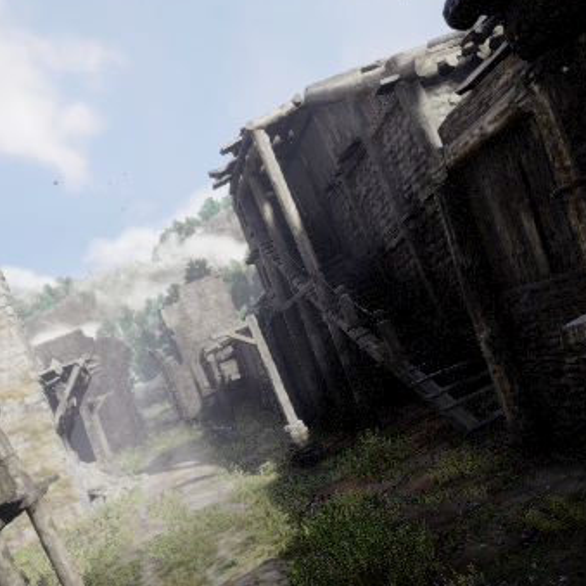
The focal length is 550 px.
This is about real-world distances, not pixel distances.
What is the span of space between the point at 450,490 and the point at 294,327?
12.9 meters

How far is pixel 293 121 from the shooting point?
65.8 ft

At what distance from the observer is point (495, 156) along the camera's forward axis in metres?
8.58

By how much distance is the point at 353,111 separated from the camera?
16.5m

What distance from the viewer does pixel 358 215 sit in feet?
60.1

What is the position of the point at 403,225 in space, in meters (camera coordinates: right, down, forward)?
(2.88, -1.76, 15.75)

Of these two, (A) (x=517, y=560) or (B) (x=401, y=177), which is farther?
(B) (x=401, y=177)

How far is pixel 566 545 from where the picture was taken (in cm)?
596

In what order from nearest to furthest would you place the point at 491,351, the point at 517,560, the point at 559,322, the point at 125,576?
1. the point at 517,560
2. the point at 559,322
3. the point at 491,351
4. the point at 125,576

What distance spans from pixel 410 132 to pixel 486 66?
19.1 ft

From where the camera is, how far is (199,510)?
14.4 meters

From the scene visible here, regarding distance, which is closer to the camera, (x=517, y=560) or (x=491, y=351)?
(x=517, y=560)

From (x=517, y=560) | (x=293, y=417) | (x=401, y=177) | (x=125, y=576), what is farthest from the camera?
(x=293, y=417)

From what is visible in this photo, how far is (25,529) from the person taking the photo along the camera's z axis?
19.2 meters

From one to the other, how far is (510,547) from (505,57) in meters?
6.51

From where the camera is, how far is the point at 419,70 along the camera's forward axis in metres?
13.3

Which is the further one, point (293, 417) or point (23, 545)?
point (23, 545)

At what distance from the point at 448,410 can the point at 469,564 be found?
5.92 m

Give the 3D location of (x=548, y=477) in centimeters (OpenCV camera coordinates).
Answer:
(348, 260, 805)

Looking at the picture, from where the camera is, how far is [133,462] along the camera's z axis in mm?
33537

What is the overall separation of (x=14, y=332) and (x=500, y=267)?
18.8m

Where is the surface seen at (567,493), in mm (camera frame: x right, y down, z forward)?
(3398, 2553, 7320)

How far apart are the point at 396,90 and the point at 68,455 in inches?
728
